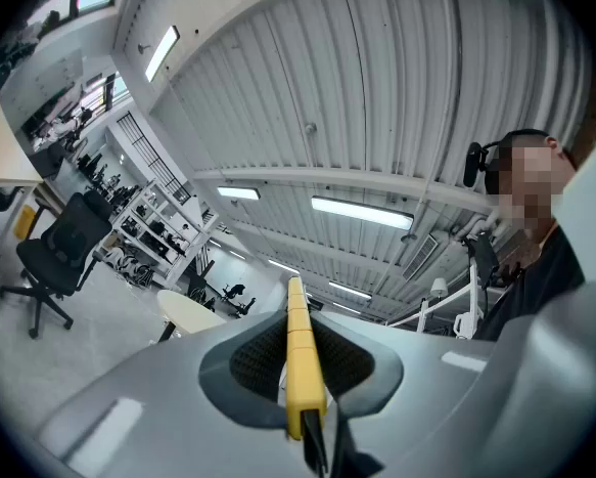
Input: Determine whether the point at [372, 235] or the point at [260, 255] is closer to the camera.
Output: the point at [372, 235]
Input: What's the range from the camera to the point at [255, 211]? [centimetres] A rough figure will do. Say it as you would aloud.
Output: three hundred eighty-four centimetres
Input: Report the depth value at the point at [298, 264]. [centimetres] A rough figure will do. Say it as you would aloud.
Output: five hundred fifty-eight centimetres
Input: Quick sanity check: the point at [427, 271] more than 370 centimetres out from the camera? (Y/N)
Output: N
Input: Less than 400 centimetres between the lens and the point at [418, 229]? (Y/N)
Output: Y
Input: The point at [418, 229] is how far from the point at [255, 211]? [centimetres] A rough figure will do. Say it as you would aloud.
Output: three hundred forty-seven centimetres
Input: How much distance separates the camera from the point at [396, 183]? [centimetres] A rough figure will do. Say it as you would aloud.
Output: one hundred forty-one centimetres
